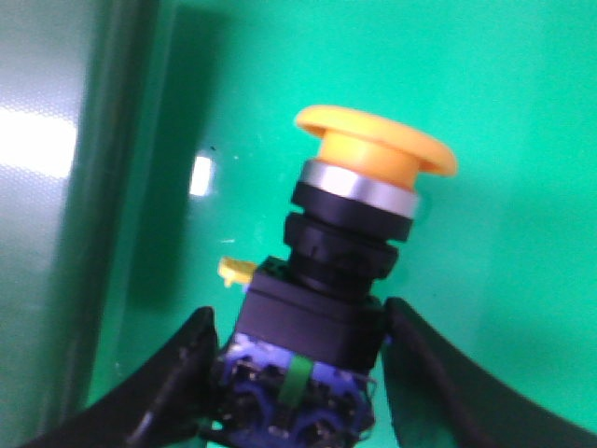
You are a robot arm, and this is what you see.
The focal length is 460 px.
Tell me the distance from the viewpoint to the button at (345, 271).
A) 9.8 centimeters
B) 19.0 centimeters
C) 36.7 centimeters
D) 5.1 centimeters
=> A
The green belt at (522, 93) is how far from the camera?
A) 18.4 centimeters
B) 27.6 centimeters
=> A
So which is further, pixel (113, 138) or pixel (265, 133)?
A) pixel (113, 138)
B) pixel (265, 133)
=> B
From the camera, how far is pixel (26, 66)?
A) 10.8 centimeters
B) 5.1 centimeters
=> A
